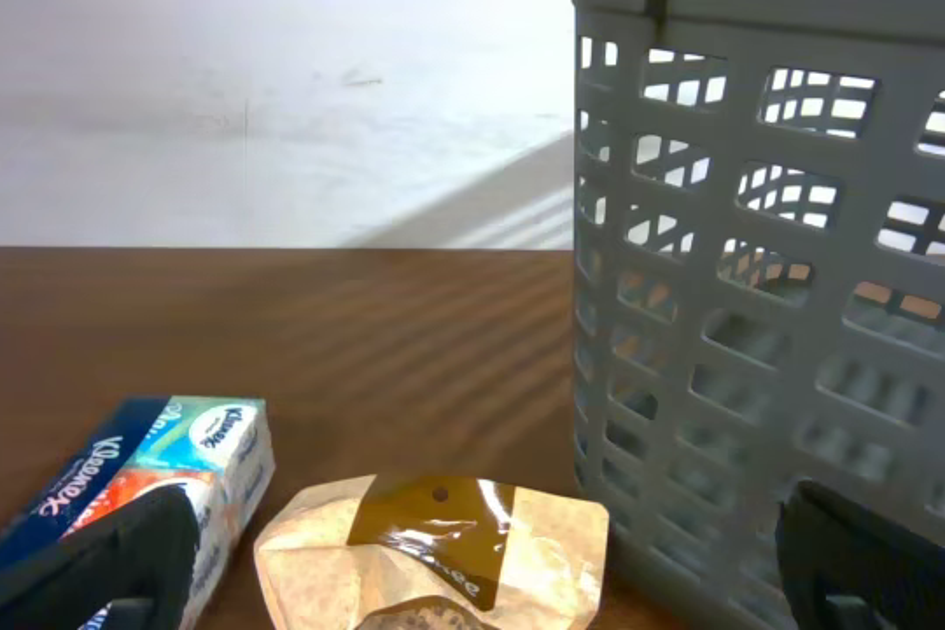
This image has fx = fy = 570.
Operator: What direction, left or right, puts the gripper in line with the beige snack packet at x=427, y=552?
1) right
2) left
Robot: 2)
Operator: how far forward along the tool axis is the beige snack packet at x=427, y=552 relative to the finger tips
1) 0.197 meters
2) 0.099 meters
Robot: 2)
